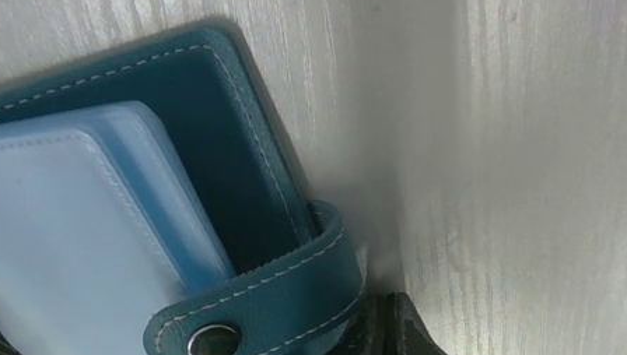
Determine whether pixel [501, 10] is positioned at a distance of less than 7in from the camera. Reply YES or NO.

YES

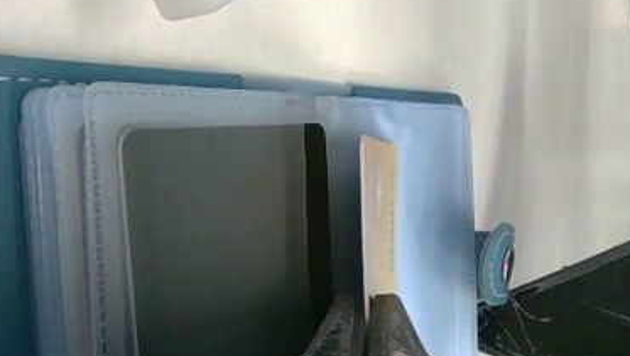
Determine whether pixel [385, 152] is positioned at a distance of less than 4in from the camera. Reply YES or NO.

NO

